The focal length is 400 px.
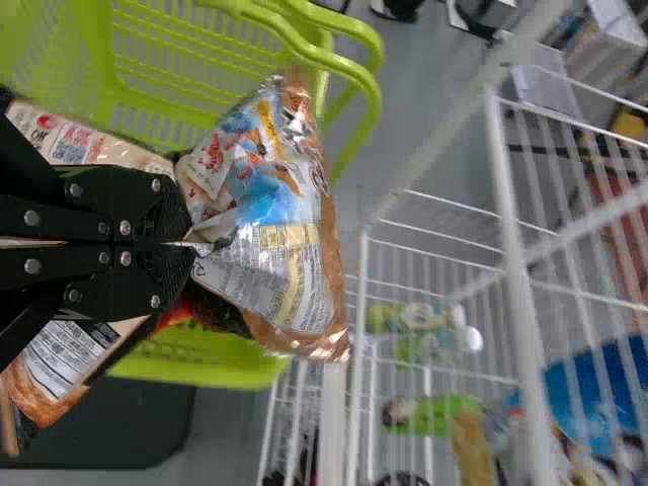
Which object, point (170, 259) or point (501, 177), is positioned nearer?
point (170, 259)

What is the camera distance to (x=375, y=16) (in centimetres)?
203.9

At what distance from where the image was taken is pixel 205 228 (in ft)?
0.533

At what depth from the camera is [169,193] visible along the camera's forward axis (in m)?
0.149

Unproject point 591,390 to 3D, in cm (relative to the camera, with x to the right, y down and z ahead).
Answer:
(23.8, 13.6, 35.8)

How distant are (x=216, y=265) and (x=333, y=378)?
2.165 ft

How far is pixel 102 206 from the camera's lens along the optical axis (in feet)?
0.397

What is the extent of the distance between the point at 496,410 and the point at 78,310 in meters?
0.442

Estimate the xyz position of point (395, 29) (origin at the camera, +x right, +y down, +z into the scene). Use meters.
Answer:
(0.344, -1.089, 2.043)

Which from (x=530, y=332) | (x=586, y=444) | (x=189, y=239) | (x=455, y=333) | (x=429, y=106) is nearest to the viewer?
(x=189, y=239)

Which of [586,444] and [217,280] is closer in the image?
[217,280]

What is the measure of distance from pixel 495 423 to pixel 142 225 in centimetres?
42.8

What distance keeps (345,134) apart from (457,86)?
0.758m

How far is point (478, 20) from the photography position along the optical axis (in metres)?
2.264

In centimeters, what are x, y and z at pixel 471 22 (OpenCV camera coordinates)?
(81.5, -124.8, 225.9)

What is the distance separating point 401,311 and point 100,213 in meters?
0.692

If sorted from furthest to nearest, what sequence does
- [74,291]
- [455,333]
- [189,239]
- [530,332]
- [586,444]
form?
1. [455,333]
2. [586,444]
3. [530,332]
4. [189,239]
5. [74,291]

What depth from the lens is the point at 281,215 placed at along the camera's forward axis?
167 millimetres

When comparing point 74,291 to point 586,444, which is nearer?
point 74,291

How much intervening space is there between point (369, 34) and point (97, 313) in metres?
0.196

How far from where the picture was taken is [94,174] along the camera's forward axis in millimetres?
118

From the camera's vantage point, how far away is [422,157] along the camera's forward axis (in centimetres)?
42.2

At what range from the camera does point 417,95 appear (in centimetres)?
186.2
